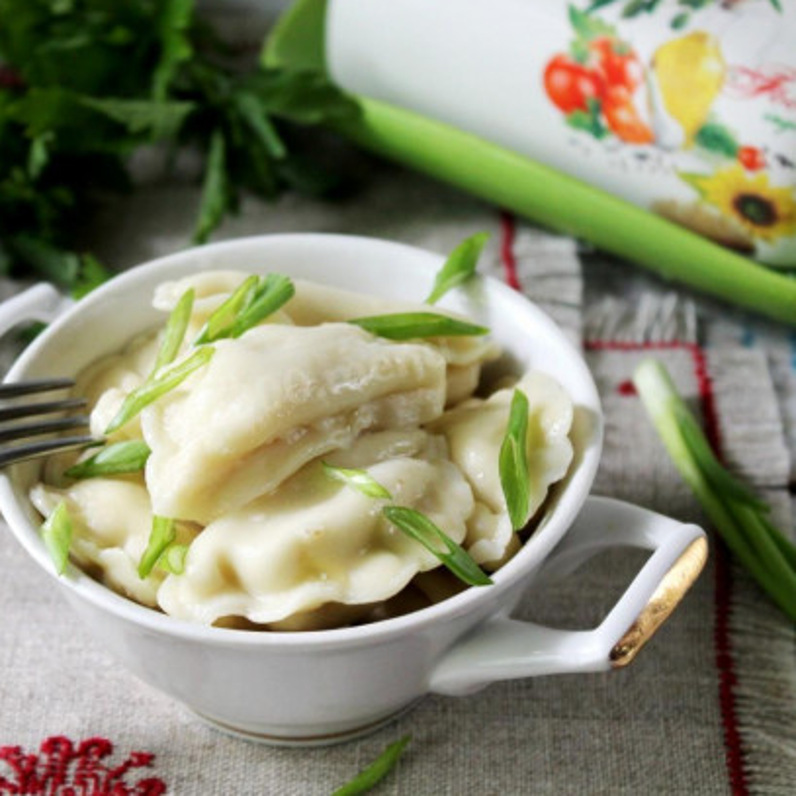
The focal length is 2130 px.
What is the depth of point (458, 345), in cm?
45.2
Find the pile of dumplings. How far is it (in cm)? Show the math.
Position in the image: (282, 478)
Edges: (32, 501), (568, 431)
Span in pixels = sqrt((568 - 32)^2 + (501 - 431)^2) = 541 px
True span: about 10.5 cm
Depth = focal length * true span / span in pixels = 2130 * 10.5 / 541 = 41.3 cm
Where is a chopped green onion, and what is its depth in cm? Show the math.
Position in the image: (517, 462)
Edges: (515, 529), (517, 390)
Span in pixels = sqrt((517 - 515)^2 + (529 - 390)^2) = 139 px
True span: about 2.7 cm
Depth = focal length * true span / span in pixels = 2130 * 2.7 / 139 = 41.4 cm
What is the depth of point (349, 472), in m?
0.411
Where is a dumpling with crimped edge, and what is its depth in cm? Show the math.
Position in the image: (337, 309)
Edges: (161, 286), (493, 356)
Span in pixels = sqrt((493 - 161)^2 + (356 - 286)^2) = 339 px
True span: about 7.2 cm
Depth = focal length * true span / span in pixels = 2130 * 7.2 / 339 = 45.2 cm
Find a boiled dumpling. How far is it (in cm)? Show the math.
Position in the image: (317, 542)
Edges: (161, 605), (466, 484)
Span in pixels = sqrt((466 - 161)^2 + (605 - 484)^2) = 328 px
True span: about 6.3 cm
Depth = focal length * true span / span in pixels = 2130 * 6.3 / 328 = 40.9 cm
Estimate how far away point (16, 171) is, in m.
0.572
